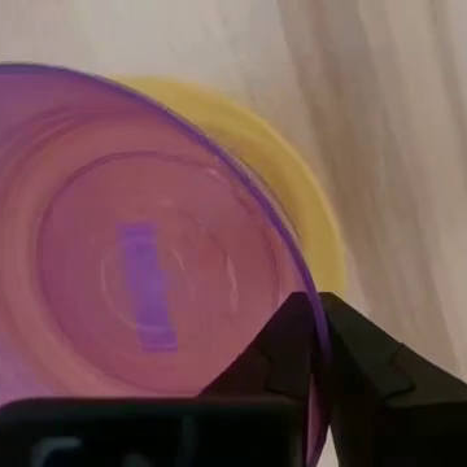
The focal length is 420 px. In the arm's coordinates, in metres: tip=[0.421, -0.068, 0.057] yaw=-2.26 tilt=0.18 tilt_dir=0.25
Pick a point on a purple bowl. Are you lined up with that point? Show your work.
Purple bowl: at (126, 260)
Spot straight below the gripper: (327, 247)
Gap right in the picture ≈ -0.067 m
Gap up in the picture ≈ 0.001 m
Picture right, in the arm's axes = (cos(yaw), sin(yaw)) = (cos(-2.26), sin(-2.26)) = (-0.636, -0.772)
Picture up, in the arm's axes = (-sin(yaw), cos(yaw)) = (0.772, -0.636)
Move = gap right · picture right + gap up · picture up = -0.067 · (-0.636, -0.772) + 0.001 · (0.772, -0.636) = (0.043, 0.051) m
Goal = tip + move = (0.421, -0.068) + (0.043, 0.051) = (0.464, -0.017) m
Length of the move = √(0.043² + 0.051²) = 0.067 m
Lined up (within 0.02 m)? 0.067 ≥ 0.02, so no
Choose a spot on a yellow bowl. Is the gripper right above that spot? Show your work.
Yellow bowl: at (301, 182)
Spot straight below the gripper: (327, 247)
Gap right in the picture ≈ -0.010 m
Gap up in the picture ≈ 0.025 m
Picture right, in the arm's axes = (cos(yaw), sin(yaw)) = (cos(-2.26), sin(-2.26)) = (-0.636, -0.772)
Picture up, in the arm's axes = (-sin(yaw), cos(yaw)) = (0.772, -0.636)
Move = gap right · picture right + gap up · picture up = -0.010 · (-0.636, -0.772) + 0.025 · (0.772, -0.636) = (0.026, -0.008) m
Goal = tip + move = (0.421, -0.068) + (0.026, -0.008) = (0.447, -0.076) m
Length of the move = √(0.026² + (-0.008)²) = 0.027 m
Lined up (within 0.02 m)? 0.027 ≥ 0.02, so no
